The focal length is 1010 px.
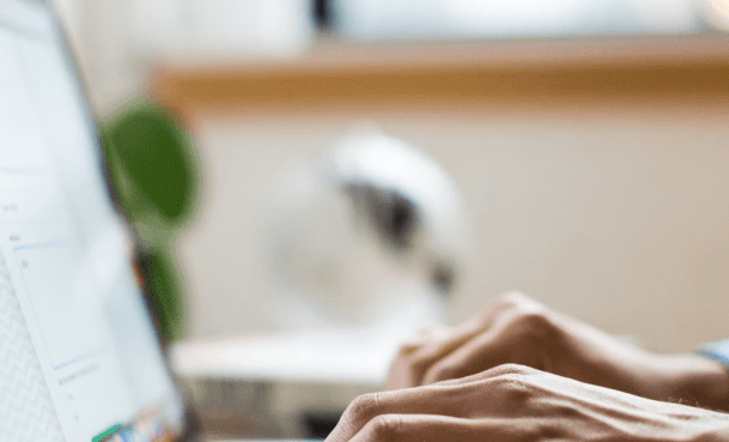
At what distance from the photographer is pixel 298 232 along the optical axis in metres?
1.07

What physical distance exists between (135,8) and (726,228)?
34.9 inches

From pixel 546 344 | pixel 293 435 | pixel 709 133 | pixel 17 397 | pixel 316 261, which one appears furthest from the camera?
pixel 709 133

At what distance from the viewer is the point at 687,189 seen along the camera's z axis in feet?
4.41

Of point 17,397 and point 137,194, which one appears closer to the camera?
point 17,397

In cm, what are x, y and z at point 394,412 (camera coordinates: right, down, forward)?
(1, 8, 43)

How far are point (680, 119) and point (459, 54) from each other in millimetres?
310

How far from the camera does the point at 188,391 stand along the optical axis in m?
0.80

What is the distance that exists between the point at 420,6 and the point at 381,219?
2.21 feet

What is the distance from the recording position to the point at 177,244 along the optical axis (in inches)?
56.5

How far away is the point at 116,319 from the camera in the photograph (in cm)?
59

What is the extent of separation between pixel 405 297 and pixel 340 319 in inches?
2.9

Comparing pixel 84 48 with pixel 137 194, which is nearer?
pixel 137 194

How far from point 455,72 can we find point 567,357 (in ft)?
2.73

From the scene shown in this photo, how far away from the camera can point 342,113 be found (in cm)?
143

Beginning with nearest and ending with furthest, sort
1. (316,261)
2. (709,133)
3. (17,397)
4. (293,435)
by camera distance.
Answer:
(17,397) < (293,435) < (316,261) < (709,133)

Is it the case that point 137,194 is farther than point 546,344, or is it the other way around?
point 137,194

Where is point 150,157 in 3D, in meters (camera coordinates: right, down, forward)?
(-0.24, -0.07, 1.13)

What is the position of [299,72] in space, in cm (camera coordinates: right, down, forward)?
(-9, -21, 141)

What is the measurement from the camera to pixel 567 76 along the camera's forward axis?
1367mm

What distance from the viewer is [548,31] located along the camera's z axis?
4.98 feet

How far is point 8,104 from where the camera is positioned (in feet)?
1.71

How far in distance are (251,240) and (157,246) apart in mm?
290
